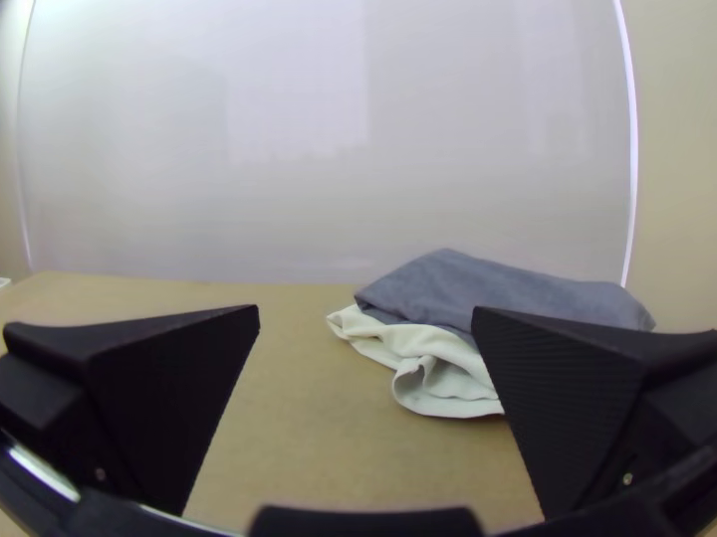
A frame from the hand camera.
Give an estimate of the distance between the spot at 477,170 and the spot at 317,420. (Unit: inches)

20.7 inches

Which lies at a shorter distance from the camera: the spot at 458,500 or the spot at 477,170?

The spot at 458,500

From the camera, how far is the spot at 153,161, in inches?

26.1 inches

Pick the nearer of the spot at 196,146 and the spot at 317,420.

The spot at 317,420

Between the spot at 153,161 and the spot at 442,383, how far is it, in inches?

29.4 inches

